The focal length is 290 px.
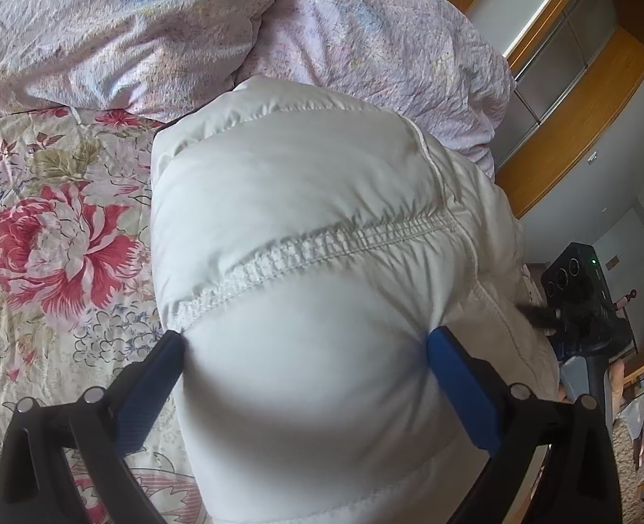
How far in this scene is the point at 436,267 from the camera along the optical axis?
0.12m

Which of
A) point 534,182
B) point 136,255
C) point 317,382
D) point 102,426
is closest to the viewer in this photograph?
point 102,426

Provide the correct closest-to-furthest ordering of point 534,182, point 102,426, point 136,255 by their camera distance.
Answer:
point 102,426 → point 136,255 → point 534,182

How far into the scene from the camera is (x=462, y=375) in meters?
0.08

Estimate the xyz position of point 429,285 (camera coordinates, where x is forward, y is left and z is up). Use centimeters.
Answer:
(11.6, -4.5, -1.0)

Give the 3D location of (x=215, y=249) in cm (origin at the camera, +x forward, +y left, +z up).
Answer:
(11.0, 4.3, 0.5)

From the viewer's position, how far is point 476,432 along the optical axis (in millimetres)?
67

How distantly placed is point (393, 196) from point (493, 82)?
51.8cm

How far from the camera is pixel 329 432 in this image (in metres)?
0.09

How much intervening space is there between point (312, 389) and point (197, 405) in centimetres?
4.7

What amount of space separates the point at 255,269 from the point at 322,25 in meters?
0.32

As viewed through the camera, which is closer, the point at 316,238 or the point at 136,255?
the point at 316,238

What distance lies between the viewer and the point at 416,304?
112 mm

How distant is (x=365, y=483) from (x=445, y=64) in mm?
472

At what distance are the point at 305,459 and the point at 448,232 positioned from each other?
11.4 centimetres

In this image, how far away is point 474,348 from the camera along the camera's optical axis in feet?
0.37

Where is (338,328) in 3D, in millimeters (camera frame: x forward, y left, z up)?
(97, -6, -23)

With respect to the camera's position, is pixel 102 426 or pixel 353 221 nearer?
pixel 102 426

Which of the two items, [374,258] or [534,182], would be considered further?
[534,182]

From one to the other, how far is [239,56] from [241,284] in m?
0.28

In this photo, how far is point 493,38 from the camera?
0.42 meters

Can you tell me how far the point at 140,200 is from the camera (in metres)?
0.19

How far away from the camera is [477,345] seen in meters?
0.11
